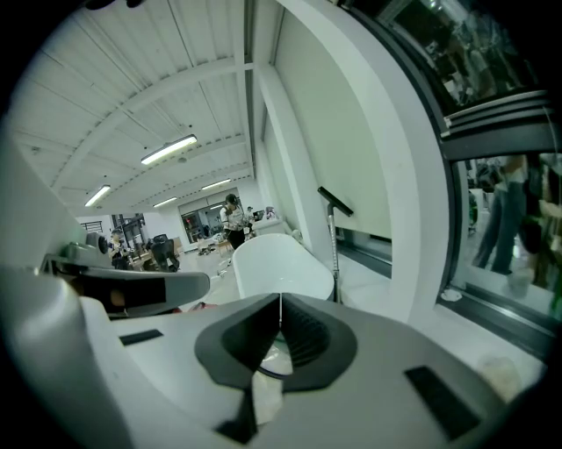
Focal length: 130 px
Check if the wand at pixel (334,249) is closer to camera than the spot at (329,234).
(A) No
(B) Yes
B
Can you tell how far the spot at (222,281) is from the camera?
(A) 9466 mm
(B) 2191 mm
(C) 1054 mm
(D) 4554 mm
B
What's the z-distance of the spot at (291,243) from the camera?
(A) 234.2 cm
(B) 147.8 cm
B
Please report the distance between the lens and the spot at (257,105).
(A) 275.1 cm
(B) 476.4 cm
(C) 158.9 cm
C
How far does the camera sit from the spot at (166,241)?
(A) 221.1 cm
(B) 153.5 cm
A
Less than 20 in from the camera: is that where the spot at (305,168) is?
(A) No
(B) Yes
A
